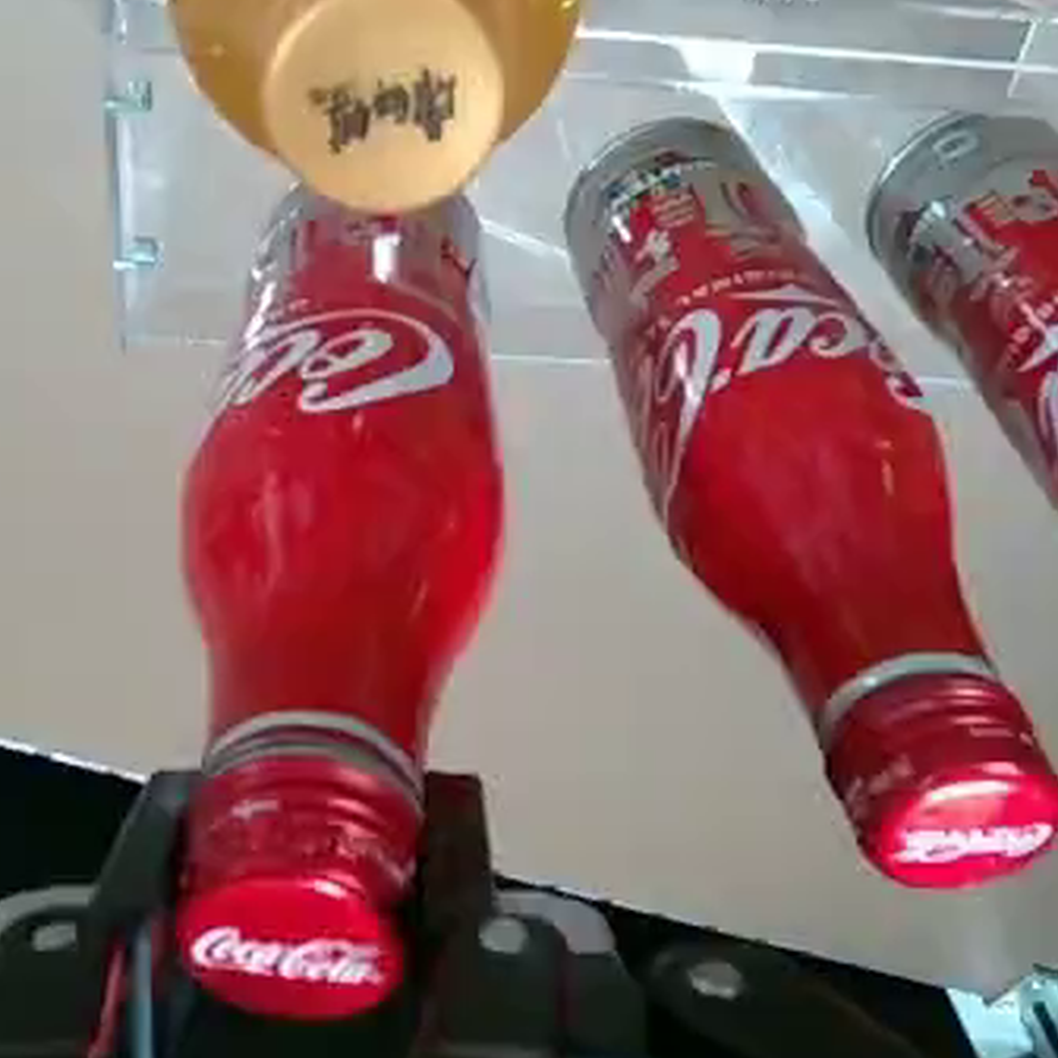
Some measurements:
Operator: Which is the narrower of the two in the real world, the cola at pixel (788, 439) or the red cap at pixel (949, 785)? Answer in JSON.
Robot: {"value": "red cap"}
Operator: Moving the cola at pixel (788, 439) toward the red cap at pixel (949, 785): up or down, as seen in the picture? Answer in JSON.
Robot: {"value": "down"}
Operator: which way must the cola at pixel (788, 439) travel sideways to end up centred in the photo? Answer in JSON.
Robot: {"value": "left"}
